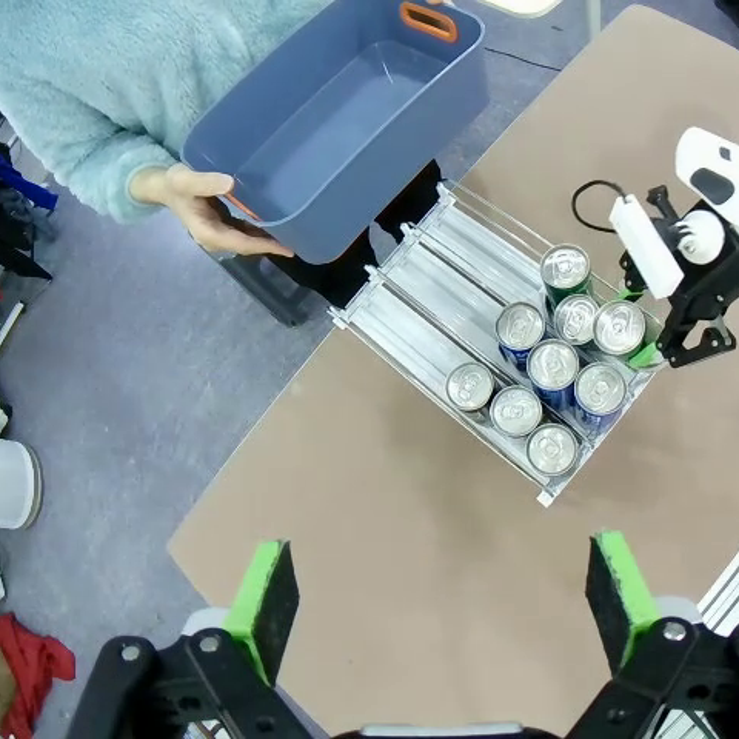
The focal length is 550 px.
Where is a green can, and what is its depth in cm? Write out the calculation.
Pixel: (565, 268)
Endpoints: (542, 280), (591, 265)
Apparent span = √((591 − 542)² + (280 − 265)²) = 51 px
Real span ≈ 5.3 cm
Depth = focal length × real span / apparent span = 550 × 5.3 / 51 = 57.2 cm
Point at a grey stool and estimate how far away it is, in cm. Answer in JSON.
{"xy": [244, 268], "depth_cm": 148.1}
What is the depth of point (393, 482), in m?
0.691
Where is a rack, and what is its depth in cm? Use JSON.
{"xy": [428, 308], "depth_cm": 72.7}
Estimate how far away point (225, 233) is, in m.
0.489
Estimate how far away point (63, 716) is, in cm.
167.3
